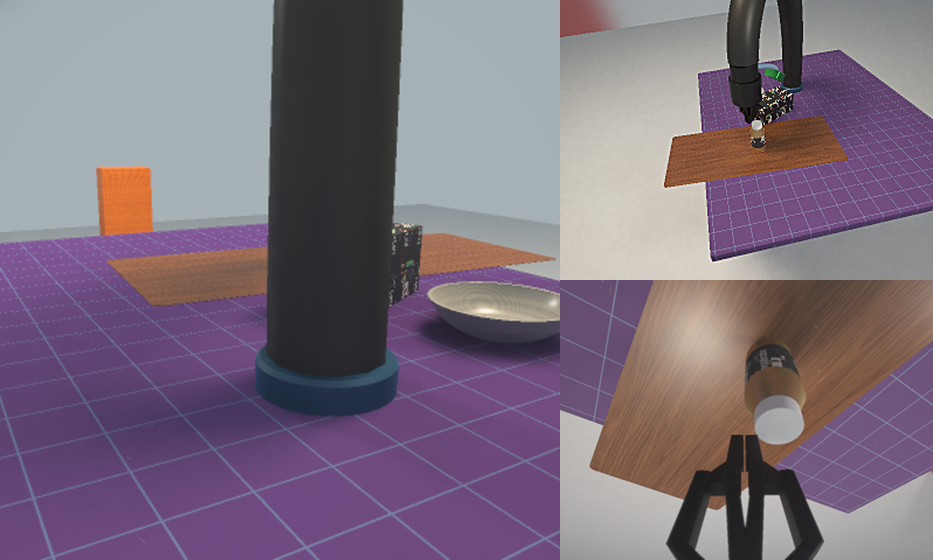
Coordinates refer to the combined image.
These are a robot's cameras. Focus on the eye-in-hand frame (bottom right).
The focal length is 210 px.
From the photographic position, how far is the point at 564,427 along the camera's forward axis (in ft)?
3.721

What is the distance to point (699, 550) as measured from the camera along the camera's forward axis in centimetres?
228.5

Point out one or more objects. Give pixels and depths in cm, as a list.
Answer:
- bottle [773,391]: 13.2 cm

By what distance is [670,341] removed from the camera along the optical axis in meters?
0.191

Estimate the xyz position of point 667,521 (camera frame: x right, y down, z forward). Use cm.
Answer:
(-67.9, 87.5, 183.4)

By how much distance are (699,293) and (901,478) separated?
367mm

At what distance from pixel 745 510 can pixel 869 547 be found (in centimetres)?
147.8

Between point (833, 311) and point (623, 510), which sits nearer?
point (833, 311)

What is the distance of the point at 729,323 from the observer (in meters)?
0.180

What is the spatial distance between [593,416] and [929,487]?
1.956 m

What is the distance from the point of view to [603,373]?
0.697 feet

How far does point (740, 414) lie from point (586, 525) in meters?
2.394

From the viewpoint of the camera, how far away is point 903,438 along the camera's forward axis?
0.878ft

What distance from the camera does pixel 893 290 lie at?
0.164 meters

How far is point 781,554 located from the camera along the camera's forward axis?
232.1 cm

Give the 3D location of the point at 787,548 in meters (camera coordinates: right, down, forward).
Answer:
(0.433, 1.352, 2.223)

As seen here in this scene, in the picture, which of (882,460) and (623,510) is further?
(623,510)

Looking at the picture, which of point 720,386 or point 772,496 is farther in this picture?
point 772,496
